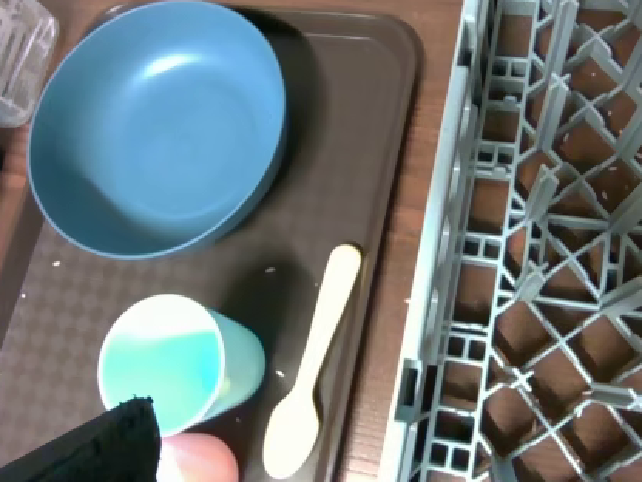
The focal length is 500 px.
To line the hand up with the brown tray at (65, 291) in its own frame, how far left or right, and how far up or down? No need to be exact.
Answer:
Left: 26 cm / down: 12 cm.
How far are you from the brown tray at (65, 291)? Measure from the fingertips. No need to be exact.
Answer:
39 cm.
